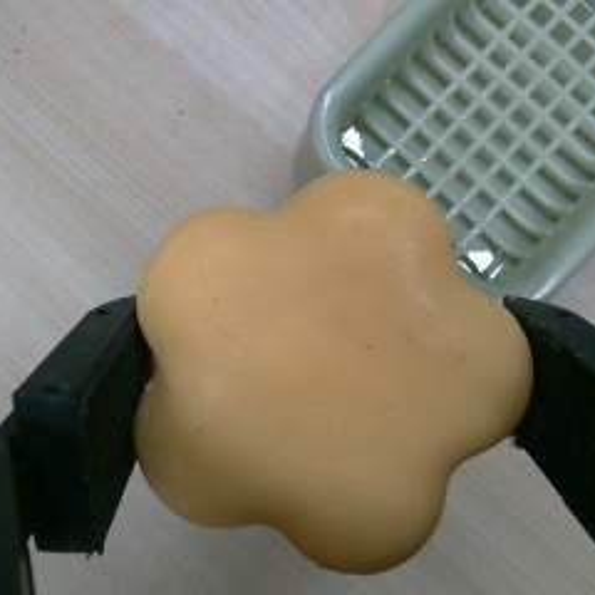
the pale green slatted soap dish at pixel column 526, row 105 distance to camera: 17 centimeters
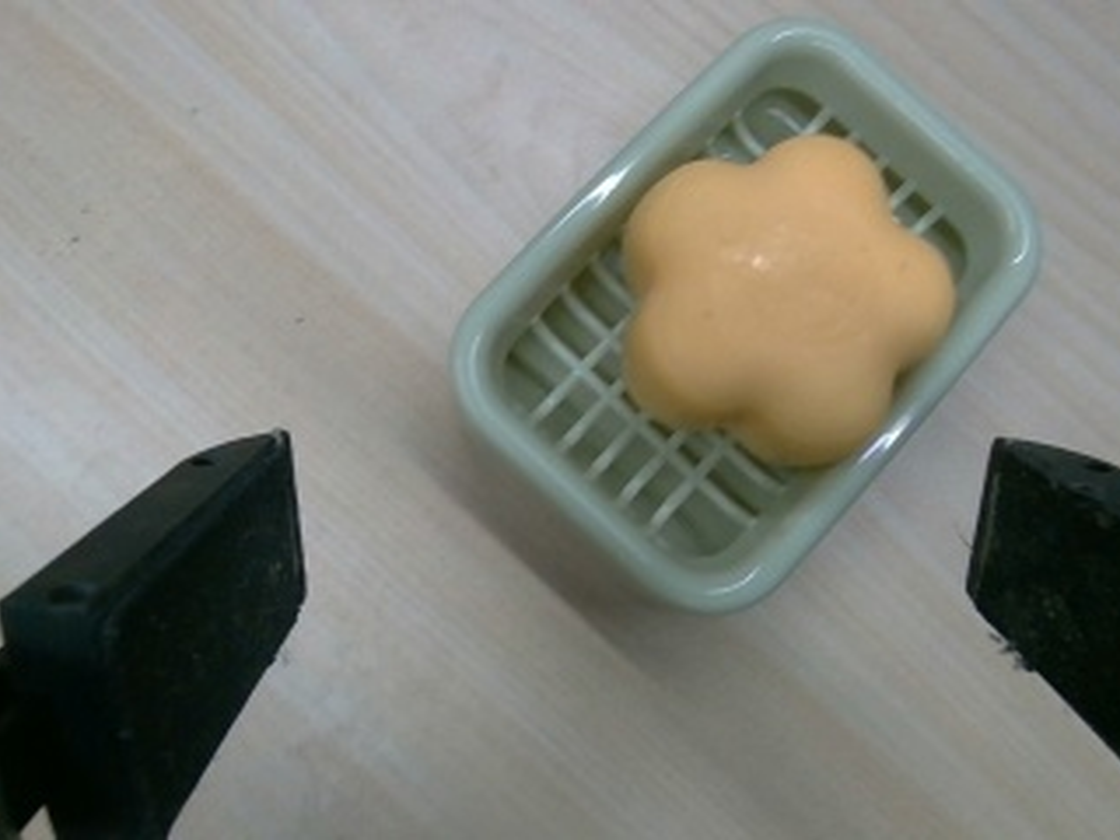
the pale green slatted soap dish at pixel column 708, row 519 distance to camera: 17 centimeters
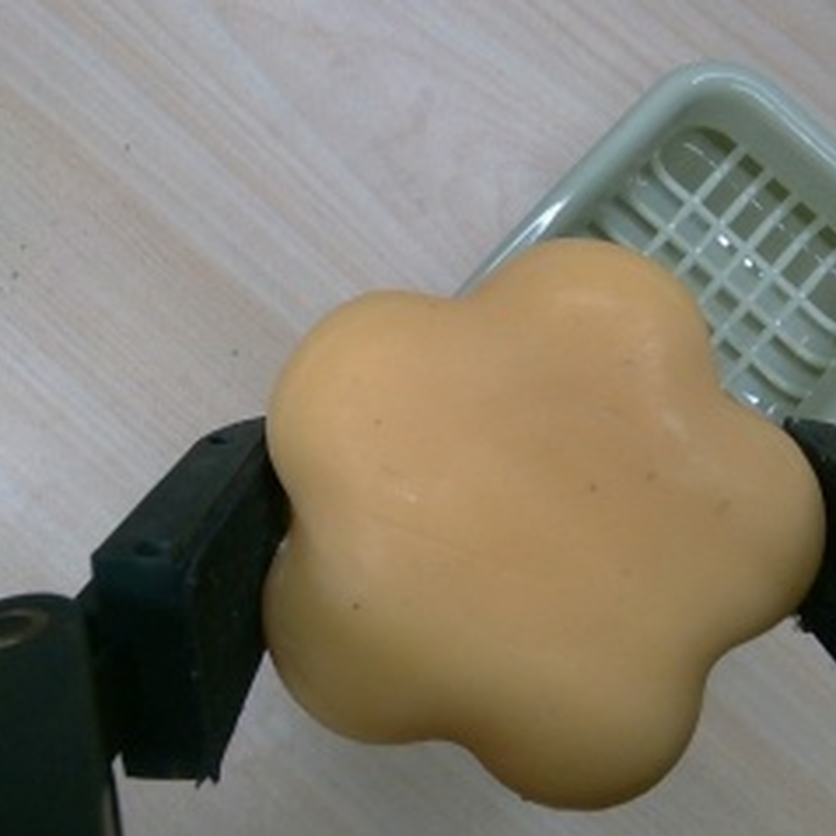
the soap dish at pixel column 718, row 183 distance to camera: 19 centimeters
